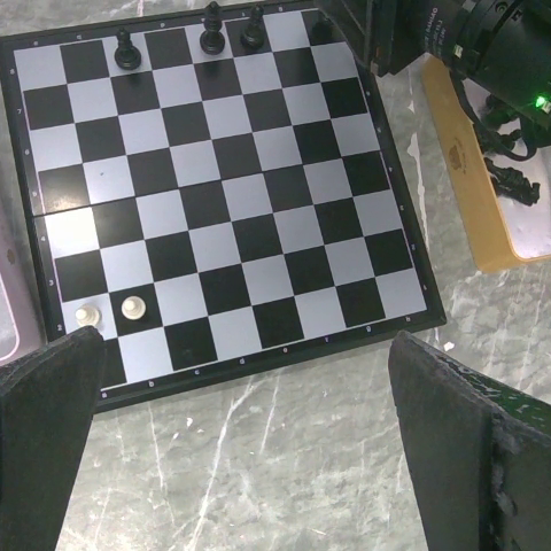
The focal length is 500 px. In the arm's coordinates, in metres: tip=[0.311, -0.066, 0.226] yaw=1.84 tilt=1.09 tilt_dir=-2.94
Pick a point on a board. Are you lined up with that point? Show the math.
Board: pixel (214, 186)
Where the gripper would land if it went straight down: (218, 361)
Error right in the picture ~ -0.007 m
Error up in the picture ~ 0.126 m
Picture right, in the arm's axes = (cos(yaw), sin(yaw)) = (cos(1.84), sin(1.84)) = (-0.266, 0.964)
Picture up, in the arm's axes = (-sin(yaw), cos(yaw)) = (-0.964, -0.266)
Move = error right * picture right + error up * picture up = -0.007 * (-0.266, 0.964) + 0.126 * (-0.964, -0.266) = (-0.120, -0.040) m
New position = tip + move = (0.311, -0.066) + (-0.120, -0.040) = (0.191, -0.106) m
Distance to move = sqrt((-0.120)**2 + (-0.040)**2) = 0.126 m
Lined up (within 0.02 m)? 0.126 >= 0.02, so no
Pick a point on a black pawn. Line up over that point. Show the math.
Black pawn: pixel (125, 54)
Where the gripper would land if it went straight down: (218, 361)
Error right in the picture ~ -0.076 m
Error up in the picture ~ 0.222 m
Picture right, in the arm's axes = (cos(yaw), sin(yaw)) = (cos(1.84), sin(1.84)) = (-0.266, 0.964)
Picture up, in the arm's axes = (-sin(yaw), cos(yaw)) = (-0.964, -0.266)
Move = error right * picture right + error up * picture up = -0.076 * (-0.266, 0.964) + 0.222 * (-0.964, -0.266) = (-0.194, -0.132) m
New position = tip + move = (0.311, -0.066) + (-0.194, -0.132) = (0.117, -0.198) m
Distance to move = sqrt((-0.194)**2 + (-0.132)**2) = 0.235 m
Already lined up (within 0.02 m)? 0.235 >= 0.02, so no
